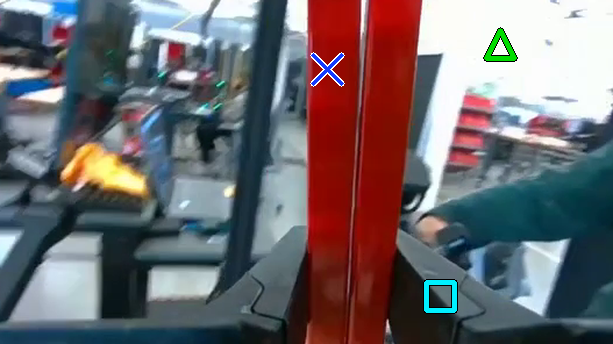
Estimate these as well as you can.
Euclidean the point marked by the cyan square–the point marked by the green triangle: 420 centimetres.
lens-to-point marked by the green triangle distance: 361 centimetres.
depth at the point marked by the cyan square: 7 centimetres.
